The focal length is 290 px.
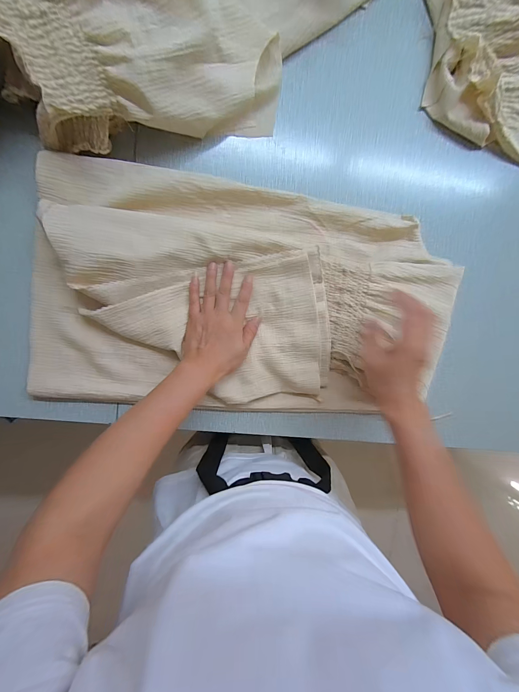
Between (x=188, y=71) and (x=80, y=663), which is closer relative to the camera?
(x=80, y=663)

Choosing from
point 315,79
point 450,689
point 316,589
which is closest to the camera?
point 450,689

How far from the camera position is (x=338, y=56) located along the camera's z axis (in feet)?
1.495

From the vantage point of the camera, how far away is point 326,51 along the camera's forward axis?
0.451 metres

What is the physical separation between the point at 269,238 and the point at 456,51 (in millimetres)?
415

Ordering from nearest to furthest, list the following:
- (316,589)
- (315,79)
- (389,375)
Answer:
1. (316,589)
2. (389,375)
3. (315,79)

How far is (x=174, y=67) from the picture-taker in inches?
14.19

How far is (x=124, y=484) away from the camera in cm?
30.1

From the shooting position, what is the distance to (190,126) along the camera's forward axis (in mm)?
407

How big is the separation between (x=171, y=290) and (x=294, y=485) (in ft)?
1.059

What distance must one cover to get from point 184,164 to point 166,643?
1.763 ft

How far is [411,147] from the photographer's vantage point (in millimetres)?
482

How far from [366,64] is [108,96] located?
1.309ft

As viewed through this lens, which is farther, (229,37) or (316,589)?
(229,37)

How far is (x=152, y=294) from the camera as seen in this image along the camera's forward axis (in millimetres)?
431

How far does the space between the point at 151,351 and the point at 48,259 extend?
0.189 meters

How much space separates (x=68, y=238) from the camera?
1.266 ft

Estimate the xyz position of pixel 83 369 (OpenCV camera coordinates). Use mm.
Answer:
(-272, 36, 448)

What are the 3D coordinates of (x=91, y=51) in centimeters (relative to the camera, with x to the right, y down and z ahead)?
(-19.6, -34.3, 33.7)

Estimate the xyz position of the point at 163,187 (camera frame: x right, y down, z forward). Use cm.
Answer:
(-14.1, -23.3, 42.5)

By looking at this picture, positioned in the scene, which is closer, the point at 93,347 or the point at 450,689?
the point at 450,689

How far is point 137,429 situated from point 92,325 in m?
0.206

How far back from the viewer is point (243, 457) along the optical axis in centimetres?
50.5
